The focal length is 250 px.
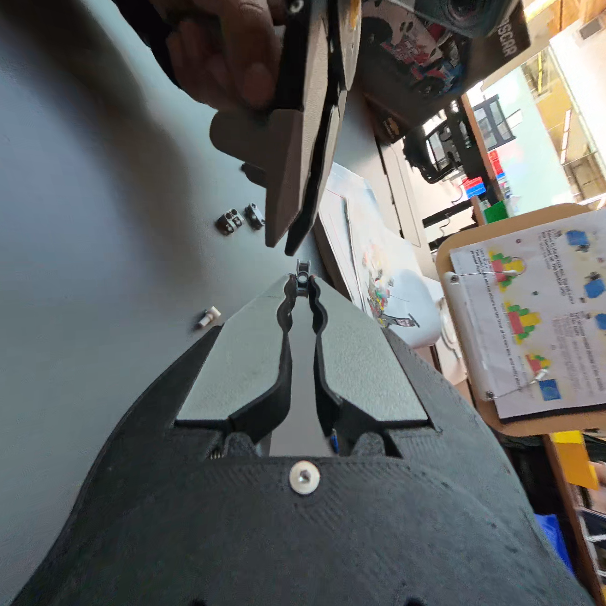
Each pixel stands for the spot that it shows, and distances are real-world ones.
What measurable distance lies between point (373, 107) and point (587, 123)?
6.975 meters

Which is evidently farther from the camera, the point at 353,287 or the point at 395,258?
the point at 395,258

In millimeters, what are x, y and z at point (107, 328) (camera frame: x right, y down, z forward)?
(-107, 14, 139)

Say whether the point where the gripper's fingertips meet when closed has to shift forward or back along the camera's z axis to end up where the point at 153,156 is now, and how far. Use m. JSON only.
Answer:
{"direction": "forward", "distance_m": 0.030}

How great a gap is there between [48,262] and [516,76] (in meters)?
7.629

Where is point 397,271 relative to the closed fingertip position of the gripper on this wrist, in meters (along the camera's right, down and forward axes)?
(0.150, -0.036, 0.248)

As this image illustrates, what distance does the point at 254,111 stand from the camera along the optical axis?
134mm

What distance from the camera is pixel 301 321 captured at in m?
0.248

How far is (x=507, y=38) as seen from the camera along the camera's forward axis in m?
0.447

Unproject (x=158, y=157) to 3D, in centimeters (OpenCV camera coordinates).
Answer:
(-10.5, -10.6, 18.5)

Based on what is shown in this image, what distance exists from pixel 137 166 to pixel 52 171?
47 mm

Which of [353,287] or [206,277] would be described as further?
[353,287]

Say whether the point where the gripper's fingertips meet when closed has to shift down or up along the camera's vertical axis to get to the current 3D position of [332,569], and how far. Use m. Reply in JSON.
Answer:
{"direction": "down", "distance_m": 0.055}

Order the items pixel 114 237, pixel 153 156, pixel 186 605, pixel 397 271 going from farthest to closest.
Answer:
pixel 397 271 > pixel 153 156 > pixel 114 237 > pixel 186 605

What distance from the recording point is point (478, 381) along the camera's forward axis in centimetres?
40.2

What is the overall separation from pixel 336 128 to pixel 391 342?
6.30 inches

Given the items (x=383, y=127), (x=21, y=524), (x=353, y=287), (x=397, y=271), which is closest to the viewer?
(x=21, y=524)

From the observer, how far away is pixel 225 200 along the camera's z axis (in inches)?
8.63

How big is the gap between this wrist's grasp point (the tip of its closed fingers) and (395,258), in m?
0.306

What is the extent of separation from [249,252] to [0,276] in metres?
0.144

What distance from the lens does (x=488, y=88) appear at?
15.877 ft

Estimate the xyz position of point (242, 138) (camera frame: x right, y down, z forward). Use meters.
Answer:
(-0.033, -0.088, 0.136)

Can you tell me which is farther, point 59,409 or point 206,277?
point 206,277

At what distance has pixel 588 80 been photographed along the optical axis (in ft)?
15.238

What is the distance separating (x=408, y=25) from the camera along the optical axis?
1.513ft

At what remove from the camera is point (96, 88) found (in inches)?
6.55

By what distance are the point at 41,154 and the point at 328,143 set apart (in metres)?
0.162
